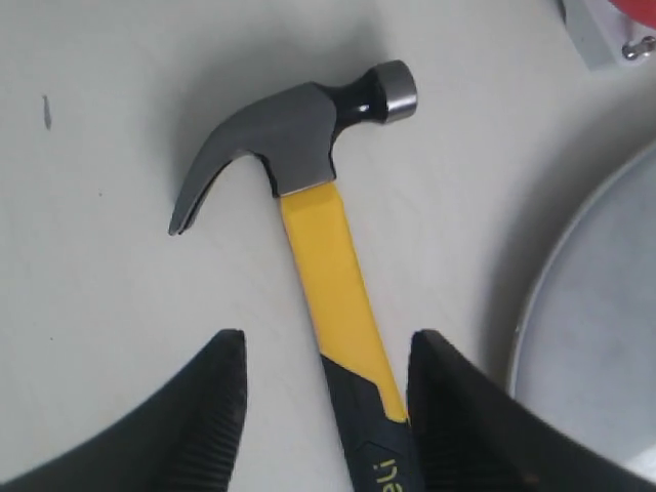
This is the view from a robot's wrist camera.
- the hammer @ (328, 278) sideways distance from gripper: right by 2 mm
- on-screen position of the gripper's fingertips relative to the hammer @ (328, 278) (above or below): below
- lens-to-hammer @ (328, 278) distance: 199 mm
